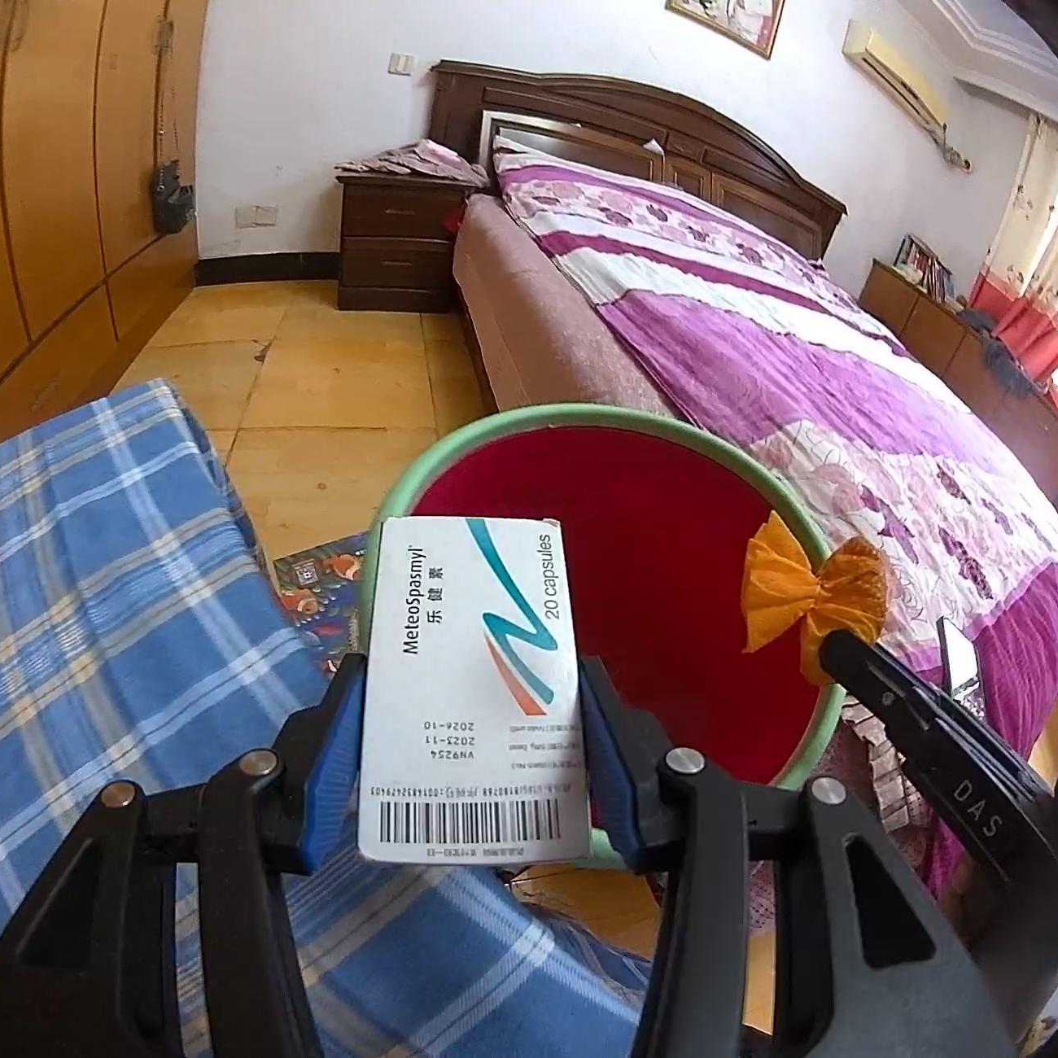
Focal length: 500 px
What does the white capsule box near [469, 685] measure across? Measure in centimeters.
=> about 4.7 centimeters
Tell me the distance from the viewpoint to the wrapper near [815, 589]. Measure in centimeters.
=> about 16.3 centimeters
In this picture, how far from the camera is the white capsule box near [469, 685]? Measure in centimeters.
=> about 10.6 centimeters
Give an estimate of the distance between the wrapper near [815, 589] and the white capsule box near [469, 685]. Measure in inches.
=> about 5.7 inches
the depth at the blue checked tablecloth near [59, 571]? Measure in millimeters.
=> about 188 millimeters
